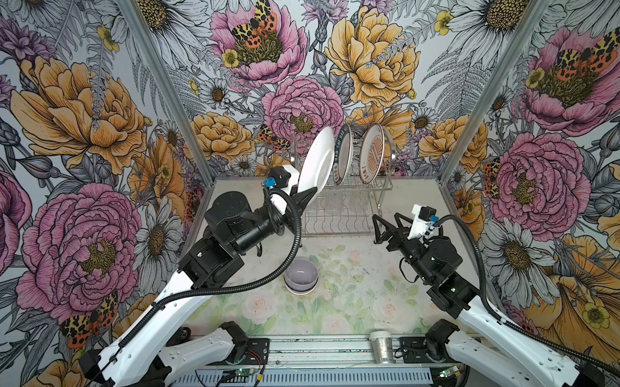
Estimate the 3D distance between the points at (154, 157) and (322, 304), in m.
0.780
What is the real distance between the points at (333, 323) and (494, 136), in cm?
90.8
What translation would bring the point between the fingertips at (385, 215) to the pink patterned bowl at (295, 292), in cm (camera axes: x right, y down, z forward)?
-26.9, 26.0, 9.3
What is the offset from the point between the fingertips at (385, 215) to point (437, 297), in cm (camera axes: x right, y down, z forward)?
7.2, 17.4, -16.4
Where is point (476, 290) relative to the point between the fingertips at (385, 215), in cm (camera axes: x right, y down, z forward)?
15.3, 15.6, -17.4
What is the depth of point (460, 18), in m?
0.781
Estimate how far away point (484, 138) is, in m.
0.987
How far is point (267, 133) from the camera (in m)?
1.097
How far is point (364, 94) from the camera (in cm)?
96.7
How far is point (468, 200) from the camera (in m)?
1.098
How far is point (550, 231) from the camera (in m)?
0.712
